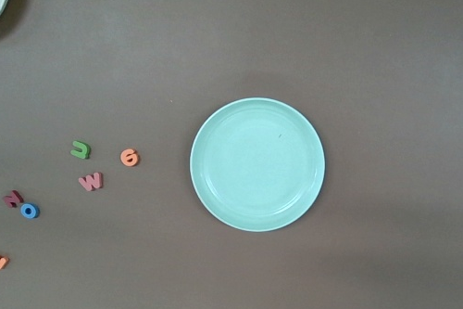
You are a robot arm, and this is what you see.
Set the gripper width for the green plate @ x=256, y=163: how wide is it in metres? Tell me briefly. 0.199 metres or so.
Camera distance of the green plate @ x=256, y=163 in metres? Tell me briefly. 0.549 metres from the camera.
